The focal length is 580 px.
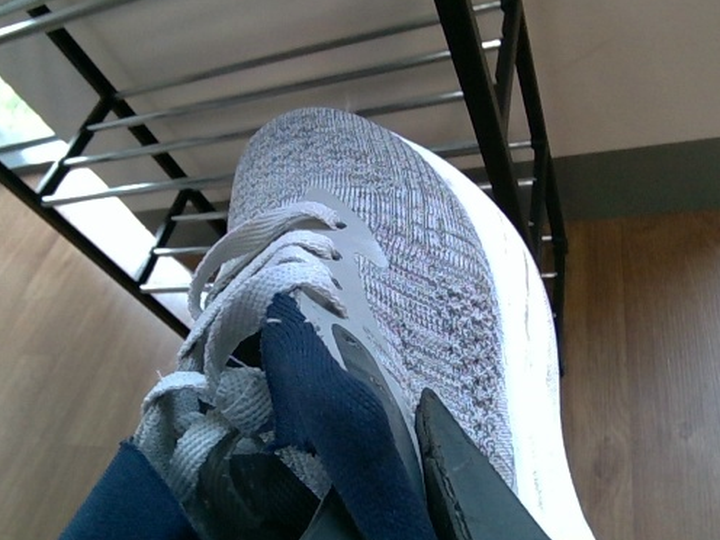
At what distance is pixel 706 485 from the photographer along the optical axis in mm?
525

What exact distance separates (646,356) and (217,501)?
24.20 inches

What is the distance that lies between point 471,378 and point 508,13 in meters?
0.375

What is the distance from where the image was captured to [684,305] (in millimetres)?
631

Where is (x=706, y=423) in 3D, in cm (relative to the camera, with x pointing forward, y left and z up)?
(55.6, -33.7, -14.9)

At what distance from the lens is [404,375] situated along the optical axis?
114 mm

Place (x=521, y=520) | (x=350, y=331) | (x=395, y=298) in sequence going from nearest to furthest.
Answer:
(x=521, y=520)
(x=350, y=331)
(x=395, y=298)

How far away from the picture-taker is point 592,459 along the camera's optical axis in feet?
1.875

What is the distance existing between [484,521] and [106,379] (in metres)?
1.008

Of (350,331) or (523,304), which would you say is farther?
(523,304)

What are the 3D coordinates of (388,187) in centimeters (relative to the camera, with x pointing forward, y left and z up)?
(15.5, -0.8, 2.2)

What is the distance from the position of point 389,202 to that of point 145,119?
1.798ft

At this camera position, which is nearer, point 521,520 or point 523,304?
point 521,520

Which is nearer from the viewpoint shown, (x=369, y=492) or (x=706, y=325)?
(x=369, y=492)

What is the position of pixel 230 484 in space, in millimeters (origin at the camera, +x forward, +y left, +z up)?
(94, 21, -35)

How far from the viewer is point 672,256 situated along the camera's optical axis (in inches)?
26.55

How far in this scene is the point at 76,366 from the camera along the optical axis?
1008mm

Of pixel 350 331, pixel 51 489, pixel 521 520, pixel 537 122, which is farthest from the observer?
pixel 51 489

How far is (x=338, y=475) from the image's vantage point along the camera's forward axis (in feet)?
0.229

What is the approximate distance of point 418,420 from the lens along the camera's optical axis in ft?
0.276

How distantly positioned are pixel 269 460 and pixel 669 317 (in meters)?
0.643

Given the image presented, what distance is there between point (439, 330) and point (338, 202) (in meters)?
0.045

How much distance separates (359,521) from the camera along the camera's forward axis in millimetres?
64
